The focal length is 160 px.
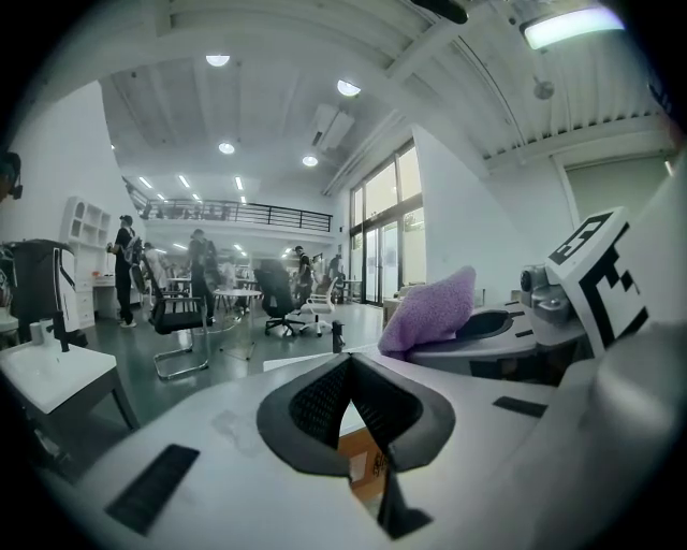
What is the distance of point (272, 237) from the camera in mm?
5365

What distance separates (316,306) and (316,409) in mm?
2339

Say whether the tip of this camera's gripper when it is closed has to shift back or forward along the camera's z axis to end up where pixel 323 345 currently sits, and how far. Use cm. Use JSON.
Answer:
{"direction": "forward", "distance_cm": 176.8}

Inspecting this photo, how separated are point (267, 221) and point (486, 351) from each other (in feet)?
20.668

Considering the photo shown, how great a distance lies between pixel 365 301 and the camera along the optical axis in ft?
16.351

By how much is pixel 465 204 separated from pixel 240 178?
640.3 centimetres

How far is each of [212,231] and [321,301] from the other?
4.889m

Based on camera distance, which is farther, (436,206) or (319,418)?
(436,206)

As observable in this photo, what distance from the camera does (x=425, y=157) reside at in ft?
8.902

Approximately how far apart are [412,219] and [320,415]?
4.006m

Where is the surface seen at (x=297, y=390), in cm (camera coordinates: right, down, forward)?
(-2.2, 5.2, 6.1)

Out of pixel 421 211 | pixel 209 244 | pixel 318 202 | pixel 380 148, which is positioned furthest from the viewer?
pixel 318 202

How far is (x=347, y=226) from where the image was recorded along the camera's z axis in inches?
230.72

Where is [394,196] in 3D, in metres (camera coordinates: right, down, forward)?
(1.254, -2.092, 3.995)

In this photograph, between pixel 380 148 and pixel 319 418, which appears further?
pixel 380 148

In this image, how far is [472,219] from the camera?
2.060m

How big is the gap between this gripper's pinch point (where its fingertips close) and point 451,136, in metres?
2.377

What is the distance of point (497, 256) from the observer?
1.766 meters

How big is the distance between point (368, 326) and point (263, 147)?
19.054 ft

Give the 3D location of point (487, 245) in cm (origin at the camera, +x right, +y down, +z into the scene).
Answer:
(201.5, -41.4, 188.3)

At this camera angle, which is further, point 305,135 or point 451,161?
point 305,135

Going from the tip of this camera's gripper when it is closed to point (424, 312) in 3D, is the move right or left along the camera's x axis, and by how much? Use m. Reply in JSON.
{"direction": "right", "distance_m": 0.050}

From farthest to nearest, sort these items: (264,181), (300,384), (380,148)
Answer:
(264,181), (380,148), (300,384)

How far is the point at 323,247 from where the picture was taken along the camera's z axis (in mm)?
6258

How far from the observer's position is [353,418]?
1.096 feet

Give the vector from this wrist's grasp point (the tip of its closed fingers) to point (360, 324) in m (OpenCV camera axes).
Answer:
(0.219, 0.857, 2.714)

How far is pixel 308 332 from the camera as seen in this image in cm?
234.6
